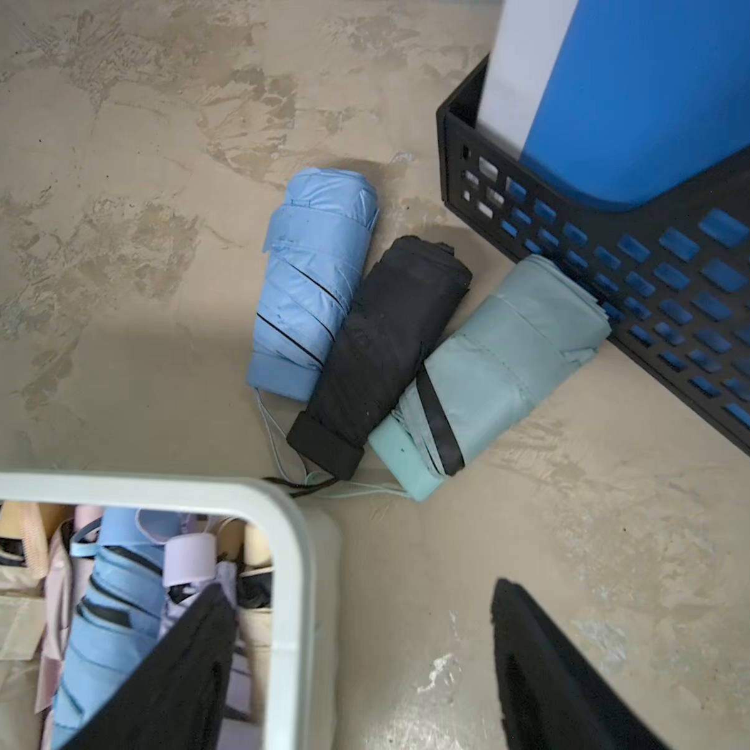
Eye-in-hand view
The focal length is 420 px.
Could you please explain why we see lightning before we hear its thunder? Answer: Light travels through air much faster than sound does.
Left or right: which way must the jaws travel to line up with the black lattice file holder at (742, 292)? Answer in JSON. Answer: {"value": "right"}
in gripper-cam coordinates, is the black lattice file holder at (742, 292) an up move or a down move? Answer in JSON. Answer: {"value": "up"}
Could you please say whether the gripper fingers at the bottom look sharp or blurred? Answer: They look blurred.
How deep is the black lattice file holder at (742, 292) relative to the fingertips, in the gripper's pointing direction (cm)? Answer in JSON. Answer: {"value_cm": 10.8}
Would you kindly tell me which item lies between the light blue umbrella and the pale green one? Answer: The black folded umbrella lies between them.
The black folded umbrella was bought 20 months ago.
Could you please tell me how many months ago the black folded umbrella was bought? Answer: 20 months ago.
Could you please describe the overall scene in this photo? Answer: Three folded compact umbrellas, in light blue, black and pale green, lie side by side on a worn beige surface. A white bin holding more folded umbrellas is at the lower left, and a black perforated holder with blue and white items is at the upper right. Two dark gripper fingers show at the bottom edge.
